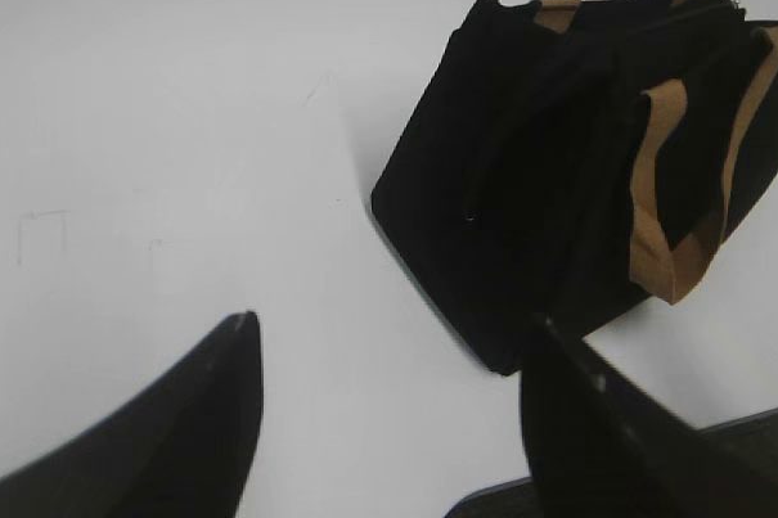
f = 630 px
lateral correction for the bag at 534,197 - right
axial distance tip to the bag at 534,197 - 7.4 in
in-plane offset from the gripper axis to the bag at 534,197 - 2.8 in right, 1.5 in down
